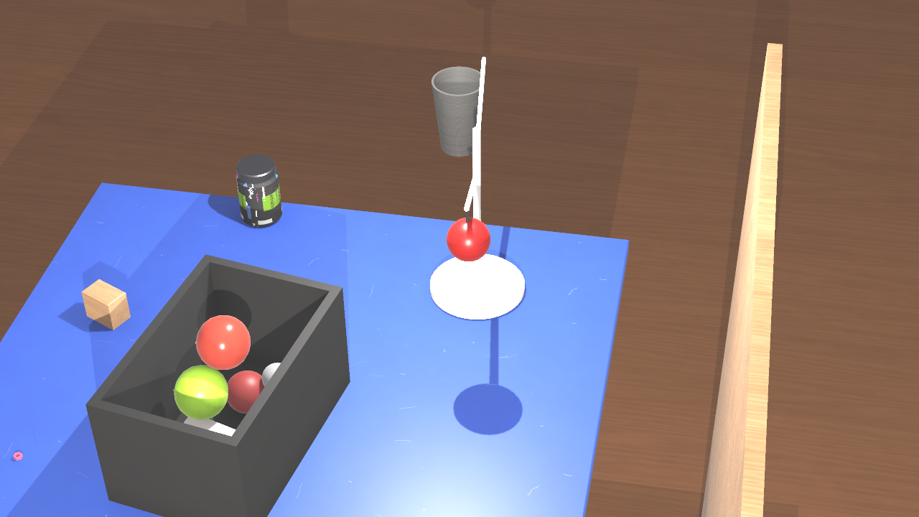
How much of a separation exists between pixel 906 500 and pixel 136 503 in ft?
5.938

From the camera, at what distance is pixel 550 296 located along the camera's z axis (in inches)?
84.69

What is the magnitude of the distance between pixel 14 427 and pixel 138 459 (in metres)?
0.272

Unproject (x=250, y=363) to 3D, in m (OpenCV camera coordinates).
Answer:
(-0.289, 0.146, 2.044)

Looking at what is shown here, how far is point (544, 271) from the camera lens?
219.7cm

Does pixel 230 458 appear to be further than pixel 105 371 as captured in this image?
No

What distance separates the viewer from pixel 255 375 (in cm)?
194.9

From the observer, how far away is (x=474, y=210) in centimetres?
206.9

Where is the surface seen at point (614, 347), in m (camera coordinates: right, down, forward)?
(0.359, 0.208, 3.421)

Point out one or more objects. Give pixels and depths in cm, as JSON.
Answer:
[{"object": "jar", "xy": [258, 190], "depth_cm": 223.5}, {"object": "ball", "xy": [468, 239], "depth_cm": 185.5}]

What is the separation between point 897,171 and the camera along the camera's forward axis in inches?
155.34

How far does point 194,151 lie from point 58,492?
2272 millimetres

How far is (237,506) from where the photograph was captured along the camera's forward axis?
1.766 metres

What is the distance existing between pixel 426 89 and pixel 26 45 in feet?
4.115

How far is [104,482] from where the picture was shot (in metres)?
1.836

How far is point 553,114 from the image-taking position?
417.4 centimetres

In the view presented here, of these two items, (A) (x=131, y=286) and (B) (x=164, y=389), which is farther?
(A) (x=131, y=286)

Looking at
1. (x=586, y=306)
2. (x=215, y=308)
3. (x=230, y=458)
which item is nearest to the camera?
(x=230, y=458)
